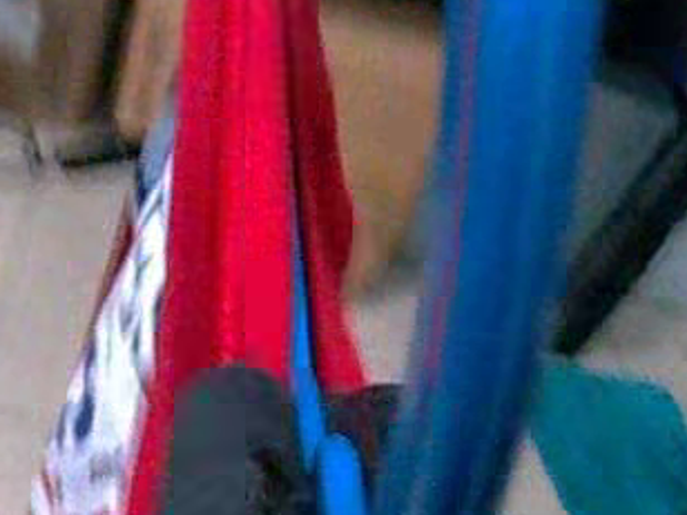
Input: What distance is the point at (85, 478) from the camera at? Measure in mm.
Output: 272
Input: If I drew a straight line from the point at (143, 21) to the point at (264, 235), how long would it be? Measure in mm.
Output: 1099
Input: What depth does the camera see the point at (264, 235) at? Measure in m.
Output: 0.129
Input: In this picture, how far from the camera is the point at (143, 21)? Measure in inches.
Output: 45.5
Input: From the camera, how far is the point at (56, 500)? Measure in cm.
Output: 29.4
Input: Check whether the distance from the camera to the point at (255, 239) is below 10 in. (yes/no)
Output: Yes
